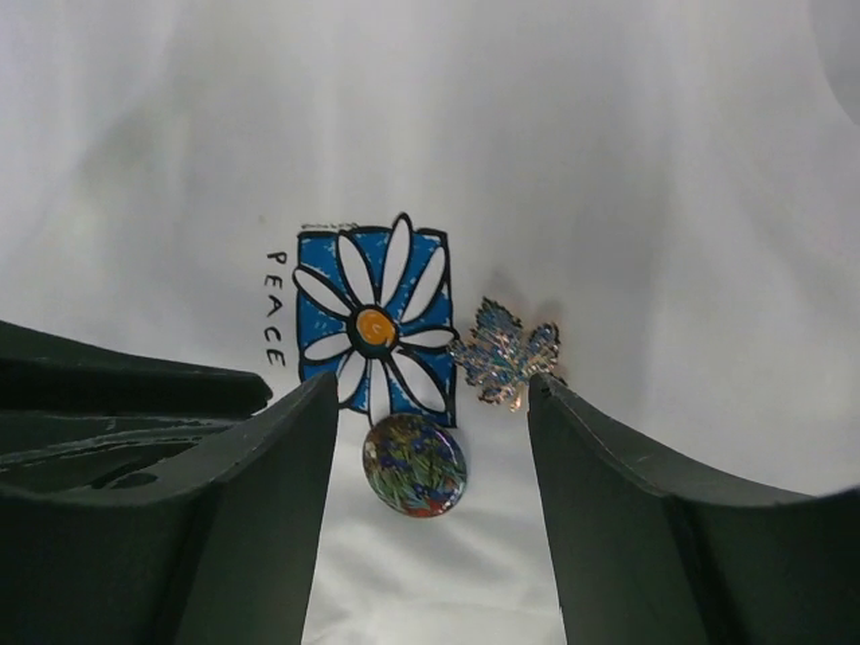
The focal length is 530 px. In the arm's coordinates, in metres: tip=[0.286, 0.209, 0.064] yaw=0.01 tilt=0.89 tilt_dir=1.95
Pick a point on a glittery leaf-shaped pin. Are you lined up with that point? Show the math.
Glittery leaf-shaped pin: at (503, 356)
Where the gripper would land if lowered vertically: (482, 364)
Error right in the picture: about 0.007 m
Error up in the picture: about 0.003 m
Picture right, in the arm's axes = (cos(yaw), sin(yaw)) = (cos(0.01), sin(0.01)) = (1.000, 0.010)
Picture up, in the arm's axes = (-sin(yaw), cos(yaw)) = (-0.010, 1.000)
Move = error right * picture right + error up * picture up = 0.007 * (1.000, 0.010) + 0.003 * (-0.010, 1.000) = (0.007, 0.003) m
Goal = tip + move = (0.286, 0.209) + (0.007, 0.003) = (0.293, 0.212) m
Distance to move = sqrt(0.007^2 + 0.003^2) = 0.008 m
Lined up (within 0.02 m)? 0.008 < 0.02, so yes
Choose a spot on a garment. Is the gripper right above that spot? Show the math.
Garment: at (634, 168)
Where the gripper would land if lowered vertically: (482, 364)
Error right in the picture: about 0.050 m
Error up in the picture: about 0.064 m
Picture right, in the arm's axes = (cos(yaw), sin(yaw)) = (cos(0.01), sin(0.01)) = (1.000, 0.010)
Picture up, in the arm's axes = (-sin(yaw), cos(yaw)) = (-0.010, 1.000)
Move = error right * picture right + error up * picture up = 0.050 * (1.000, 0.010) + 0.064 * (-0.010, 1.000) = (0.049, 0.065) m
Goal = tip + move = (0.286, 0.209) + (0.049, 0.065) = (0.335, 0.274) m
Distance to move = sqrt(0.049^2 + 0.065^2) = 0.081 m
Lined up (within 0.02 m)? 0.081 >= 0.02, so no
